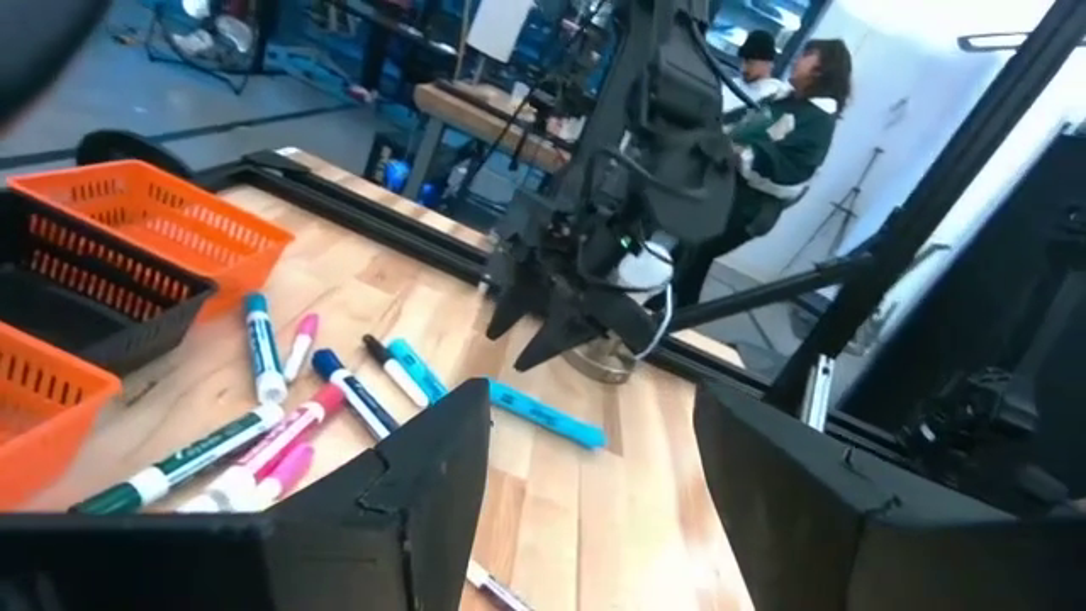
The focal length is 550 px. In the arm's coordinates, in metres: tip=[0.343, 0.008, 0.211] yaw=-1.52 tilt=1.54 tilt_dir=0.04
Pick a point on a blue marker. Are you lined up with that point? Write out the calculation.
Blue marker: at (330, 367)
Spot straight below the gripper: below the image
Gap right in the image: about -0.111 m
Gap up in the image: about 0.271 m
Image right, in the arm's axes = (cos(yaw), sin(yaw)) = (cos(-1.52), sin(-1.52)) = (0.051, -0.999)
Image up, in the arm's axes = (-sin(yaw), cos(yaw)) = (0.999, 0.051)
Move = gap right * image right + gap up * image up = -0.111 * (0.051, -0.999) + 0.271 * (0.999, 0.051) = (0.265, 0.125) m
New position = tip + move = (0.343, 0.008) + (0.265, 0.125) = (0.608, 0.133) m
Length of the move = sqrt(0.265^2 + 0.125^2) = 0.293 m
Lined up (within 0.02 m)? 0.293 >= 0.02, so no
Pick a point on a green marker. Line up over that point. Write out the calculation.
Green marker: at (172, 472)
Spot straight below the gripper: below the image
Gap right in the image: about -0.144 m
Gap up in the image: about 0.136 m
Image right, in the arm's axes = (cos(yaw), sin(yaw)) = (cos(-1.52), sin(-1.52)) = (0.051, -0.999)
Image up, in the arm's axes = (-sin(yaw), cos(yaw)) = (0.999, 0.051)
Move = gap right * image right + gap up * image up = -0.144 * (0.051, -0.999) + 0.136 * (0.999, 0.051) = (0.129, 0.151) m
New position = tip + move = (0.343, 0.008) + (0.129, 0.151) = (0.472, 0.159) m
Length of the move = sqrt(0.129^2 + 0.151^2) = 0.199 m
Lined up already (within 0.02 m)? 0.199 >= 0.02, so no
